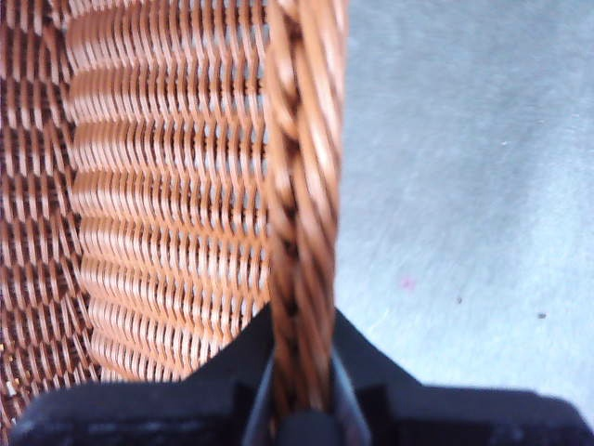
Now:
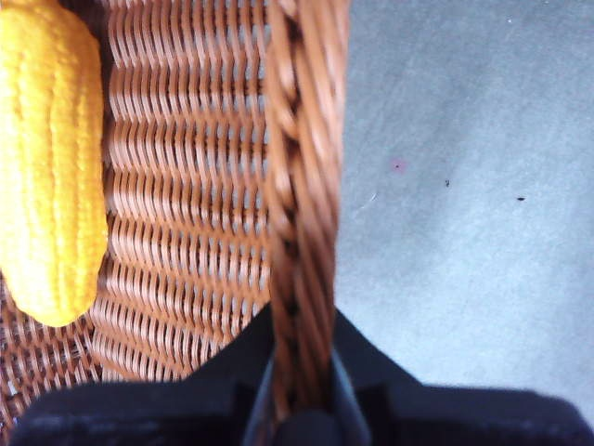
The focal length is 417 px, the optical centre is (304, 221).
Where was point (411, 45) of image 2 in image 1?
[407, 174]
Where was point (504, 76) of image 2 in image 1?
[506, 195]
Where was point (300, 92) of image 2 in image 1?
moved
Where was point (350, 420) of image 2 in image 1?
on the gripper
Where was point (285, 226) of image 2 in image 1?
moved
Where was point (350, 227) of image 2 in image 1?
hidden
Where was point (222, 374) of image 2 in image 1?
on the gripper
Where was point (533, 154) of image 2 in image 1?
[549, 270]
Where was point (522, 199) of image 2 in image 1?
[543, 316]
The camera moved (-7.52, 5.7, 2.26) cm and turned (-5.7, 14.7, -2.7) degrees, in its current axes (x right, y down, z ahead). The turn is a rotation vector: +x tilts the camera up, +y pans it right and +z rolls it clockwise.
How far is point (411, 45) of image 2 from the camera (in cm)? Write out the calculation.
Match in image 1: (407, 174)
Lens distortion: small
With the camera's turn undone = (407, 174) rotated by (5.7, -14.7, 2.7) degrees = (302, 136)
Disparity in x = 302 - 411 = -109 px
Pixels from centre = 302 - 304 = -2 px
Depth = (focal length * move right - pixels from centre * move ahead) / disparity = (417 * (-7.52) - (-2) * 2.26) / (-109) = (-3135.84 - (-4.52)) / (-109) = -3131.32 / (-109) = 28.7 cm
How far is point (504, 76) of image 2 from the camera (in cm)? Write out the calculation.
Match in image 1: (506, 195)
Lens distortion: small
With the camera's turn undone = (506, 195) rotated by (5.7, -14.7, 2.7) degrees = (389, 163)
Disparity in x = 389 - 504 = -115 px
Pixels from centre = 389 - 304 = 85 px
Depth = (focal length * move right - pixels from centre * move ahead) / disparity = (417 * (-7.52) - 85 * 2.26) / (-115) = (-3135.84 - 192.1) / (-115) = -3327.94 / (-115) = 28.9 cm
